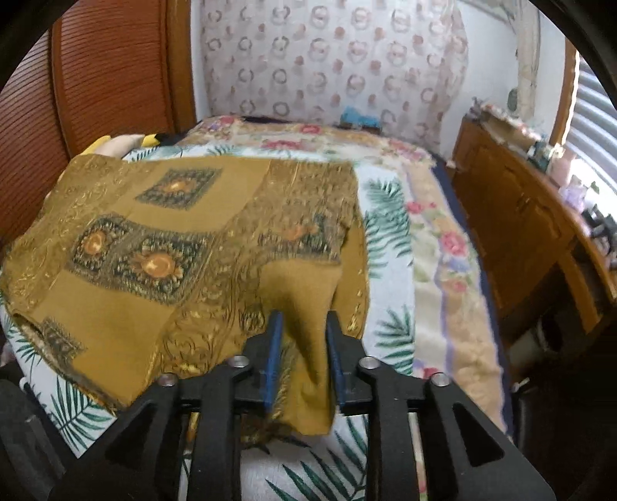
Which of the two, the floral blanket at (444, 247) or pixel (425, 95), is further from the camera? pixel (425, 95)
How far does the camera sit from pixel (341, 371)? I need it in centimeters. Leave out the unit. 7.5
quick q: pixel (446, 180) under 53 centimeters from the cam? No
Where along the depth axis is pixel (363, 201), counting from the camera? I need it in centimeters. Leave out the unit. 27.4
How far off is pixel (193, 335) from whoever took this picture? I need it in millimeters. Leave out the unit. 148
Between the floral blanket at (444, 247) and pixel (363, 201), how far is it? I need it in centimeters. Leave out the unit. 49.5
